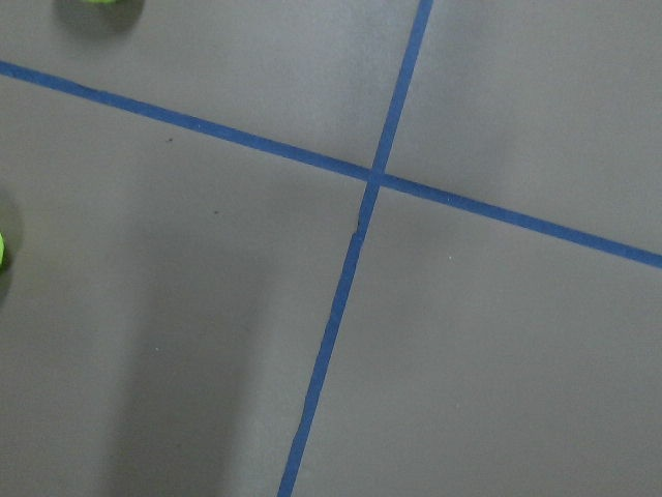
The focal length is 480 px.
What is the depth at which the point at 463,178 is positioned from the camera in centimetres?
37.0

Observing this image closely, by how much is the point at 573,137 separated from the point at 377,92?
0.158 meters

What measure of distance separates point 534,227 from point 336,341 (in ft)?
0.578

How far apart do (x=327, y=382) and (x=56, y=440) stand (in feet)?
0.678

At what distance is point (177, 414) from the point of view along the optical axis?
1.177ft

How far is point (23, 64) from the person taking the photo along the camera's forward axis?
36.1 cm

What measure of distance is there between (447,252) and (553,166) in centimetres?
10.7

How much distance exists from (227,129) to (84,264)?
0.148m

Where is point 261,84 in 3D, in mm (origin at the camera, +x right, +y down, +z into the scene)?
(-54, -124, 366)

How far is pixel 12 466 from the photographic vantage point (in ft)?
1.162

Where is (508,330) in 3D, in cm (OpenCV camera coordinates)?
(13.5, 6.4, 36.8)

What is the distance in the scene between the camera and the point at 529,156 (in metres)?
0.372

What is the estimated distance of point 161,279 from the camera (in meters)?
0.361

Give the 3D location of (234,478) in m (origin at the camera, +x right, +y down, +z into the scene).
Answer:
(-0.074, 0.174, 0.359)

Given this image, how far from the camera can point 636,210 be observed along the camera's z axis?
37.3 centimetres

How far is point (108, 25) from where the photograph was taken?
36.4 cm

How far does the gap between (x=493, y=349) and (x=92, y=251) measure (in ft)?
1.029

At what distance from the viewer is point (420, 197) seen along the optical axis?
1.209 ft
